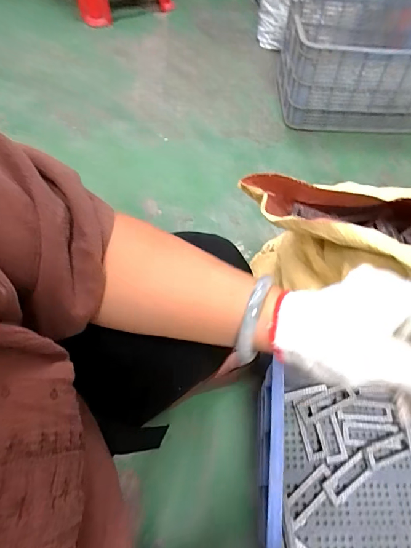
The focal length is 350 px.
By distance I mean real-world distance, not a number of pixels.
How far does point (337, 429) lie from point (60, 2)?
1.94 m

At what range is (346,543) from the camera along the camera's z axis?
0.59 metres

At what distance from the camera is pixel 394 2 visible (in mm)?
1074

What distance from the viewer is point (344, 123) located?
1136 millimetres

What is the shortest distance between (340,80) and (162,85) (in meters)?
0.64

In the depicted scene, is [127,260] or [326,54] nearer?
[127,260]

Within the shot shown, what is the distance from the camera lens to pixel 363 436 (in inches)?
25.94

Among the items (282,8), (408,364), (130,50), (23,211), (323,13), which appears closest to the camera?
(408,364)

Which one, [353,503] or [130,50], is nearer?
[353,503]

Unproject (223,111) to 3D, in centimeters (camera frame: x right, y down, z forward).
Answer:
(7.5, -57.3, 123.3)

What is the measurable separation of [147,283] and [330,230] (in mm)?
213

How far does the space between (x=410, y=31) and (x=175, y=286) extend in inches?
56.71

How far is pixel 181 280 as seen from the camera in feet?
0.86

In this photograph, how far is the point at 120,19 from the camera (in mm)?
1521

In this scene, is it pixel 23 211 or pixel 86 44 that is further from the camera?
pixel 86 44

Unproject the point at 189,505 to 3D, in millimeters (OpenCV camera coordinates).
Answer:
(-22, 428, 672)

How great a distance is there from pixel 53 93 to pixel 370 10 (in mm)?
1173

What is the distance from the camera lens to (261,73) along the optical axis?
1352 millimetres

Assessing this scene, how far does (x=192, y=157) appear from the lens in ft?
3.66

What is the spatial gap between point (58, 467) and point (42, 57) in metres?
1.62

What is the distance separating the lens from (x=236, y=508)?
25.66 inches

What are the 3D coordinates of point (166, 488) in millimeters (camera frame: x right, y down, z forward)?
(-66, 410, 700)

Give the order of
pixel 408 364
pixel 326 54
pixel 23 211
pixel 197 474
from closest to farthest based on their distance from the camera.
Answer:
pixel 408 364, pixel 23 211, pixel 197 474, pixel 326 54
